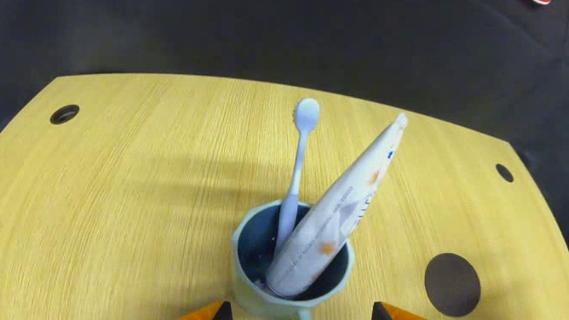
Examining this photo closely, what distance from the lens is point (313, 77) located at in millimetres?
456

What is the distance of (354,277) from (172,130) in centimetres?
34.0

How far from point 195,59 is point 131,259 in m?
0.35

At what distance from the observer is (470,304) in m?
0.25

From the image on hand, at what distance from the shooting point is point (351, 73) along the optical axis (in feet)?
1.46

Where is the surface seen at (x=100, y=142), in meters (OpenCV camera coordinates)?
(-0.278, -0.039, 0.344)

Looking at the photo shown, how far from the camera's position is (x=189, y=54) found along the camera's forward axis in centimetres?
40.6

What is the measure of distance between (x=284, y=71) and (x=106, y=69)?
1.090 feet

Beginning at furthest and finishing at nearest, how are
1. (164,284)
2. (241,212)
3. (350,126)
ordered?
(350,126), (241,212), (164,284)

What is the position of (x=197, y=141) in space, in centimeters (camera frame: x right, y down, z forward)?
(-12.7, -3.2, 38.2)

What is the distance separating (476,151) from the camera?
0.52 metres

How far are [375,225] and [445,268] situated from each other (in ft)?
0.41

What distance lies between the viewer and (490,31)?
1.074 ft

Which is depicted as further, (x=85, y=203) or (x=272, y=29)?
(x=272, y=29)

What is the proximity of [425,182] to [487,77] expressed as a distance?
11.61 inches

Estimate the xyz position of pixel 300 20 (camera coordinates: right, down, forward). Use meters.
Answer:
(0.020, -0.244, 0.364)

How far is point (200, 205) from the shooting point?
0.31 metres

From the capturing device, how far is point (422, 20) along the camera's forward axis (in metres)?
0.34

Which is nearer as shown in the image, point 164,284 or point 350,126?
point 164,284

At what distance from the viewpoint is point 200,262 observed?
0.25 metres

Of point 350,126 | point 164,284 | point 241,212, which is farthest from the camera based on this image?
point 350,126

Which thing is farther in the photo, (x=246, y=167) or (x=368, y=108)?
(x=368, y=108)

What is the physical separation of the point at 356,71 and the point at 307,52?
0.305ft
